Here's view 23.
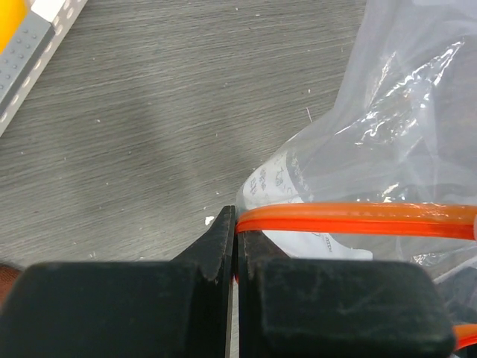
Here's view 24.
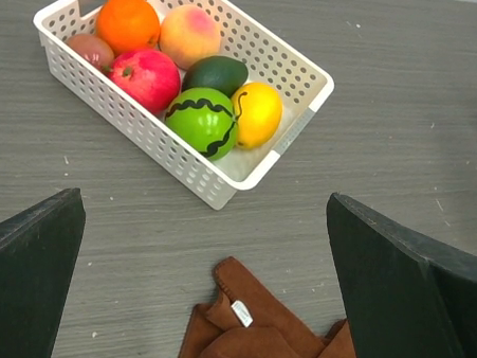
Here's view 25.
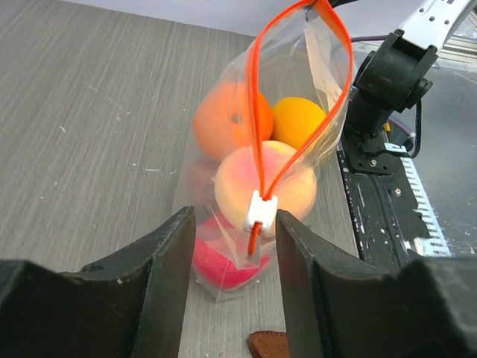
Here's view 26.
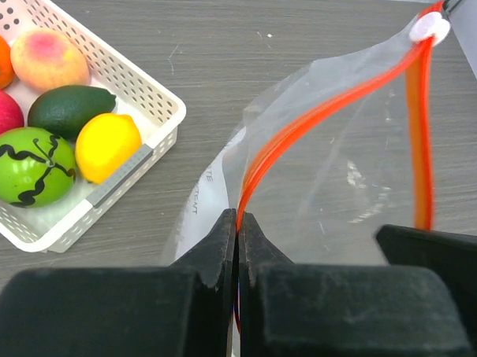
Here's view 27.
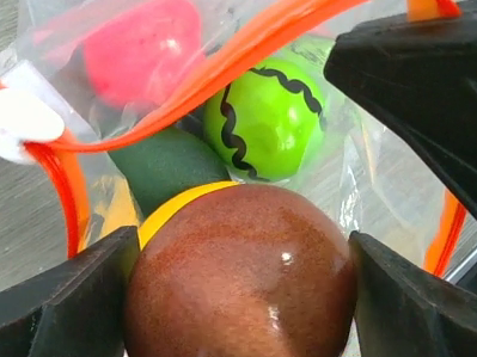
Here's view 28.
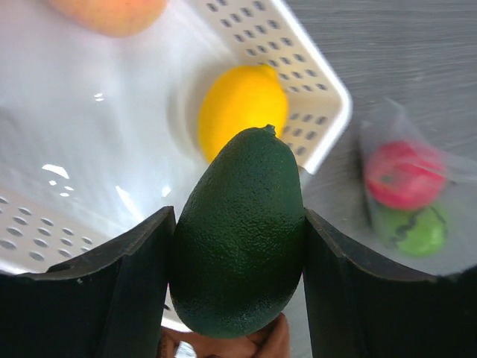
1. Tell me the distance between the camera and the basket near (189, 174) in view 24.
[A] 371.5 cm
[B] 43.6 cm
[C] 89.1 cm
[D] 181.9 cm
B
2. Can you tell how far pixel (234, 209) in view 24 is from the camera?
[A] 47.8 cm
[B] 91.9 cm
A
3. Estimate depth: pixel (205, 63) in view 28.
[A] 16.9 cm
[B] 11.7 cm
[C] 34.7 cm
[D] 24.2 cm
D
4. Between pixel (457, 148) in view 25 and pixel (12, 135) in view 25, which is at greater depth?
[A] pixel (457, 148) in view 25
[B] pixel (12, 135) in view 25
A
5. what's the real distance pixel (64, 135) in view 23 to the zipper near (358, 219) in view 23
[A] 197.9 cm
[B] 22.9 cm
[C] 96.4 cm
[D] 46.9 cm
B
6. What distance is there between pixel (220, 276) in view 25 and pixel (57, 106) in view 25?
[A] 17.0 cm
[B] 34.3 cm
B
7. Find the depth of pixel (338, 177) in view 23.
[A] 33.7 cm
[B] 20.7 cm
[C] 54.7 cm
A
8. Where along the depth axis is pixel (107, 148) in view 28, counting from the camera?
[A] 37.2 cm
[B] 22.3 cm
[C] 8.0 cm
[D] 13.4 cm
B
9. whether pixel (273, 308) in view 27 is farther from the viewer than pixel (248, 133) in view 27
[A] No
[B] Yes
A
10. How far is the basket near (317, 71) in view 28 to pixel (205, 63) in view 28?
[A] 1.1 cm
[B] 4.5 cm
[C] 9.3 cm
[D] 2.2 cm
C
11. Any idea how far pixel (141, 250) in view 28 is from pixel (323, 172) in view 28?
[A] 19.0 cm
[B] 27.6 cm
B
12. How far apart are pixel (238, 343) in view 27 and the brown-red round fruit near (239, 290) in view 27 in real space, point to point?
1.1 cm
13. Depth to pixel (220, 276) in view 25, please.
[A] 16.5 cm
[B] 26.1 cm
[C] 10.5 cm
B
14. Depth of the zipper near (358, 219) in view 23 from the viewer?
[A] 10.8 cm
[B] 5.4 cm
A
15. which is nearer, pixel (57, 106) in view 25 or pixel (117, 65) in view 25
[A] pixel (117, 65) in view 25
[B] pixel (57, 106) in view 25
B
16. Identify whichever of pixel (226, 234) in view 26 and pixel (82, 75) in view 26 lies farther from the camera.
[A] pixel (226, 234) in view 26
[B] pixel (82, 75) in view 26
B
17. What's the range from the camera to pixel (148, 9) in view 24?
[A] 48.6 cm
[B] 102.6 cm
A
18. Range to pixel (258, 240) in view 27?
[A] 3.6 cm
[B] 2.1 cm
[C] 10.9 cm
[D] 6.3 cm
C
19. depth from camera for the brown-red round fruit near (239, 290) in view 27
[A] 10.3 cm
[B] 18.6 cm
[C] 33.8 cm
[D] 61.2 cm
A
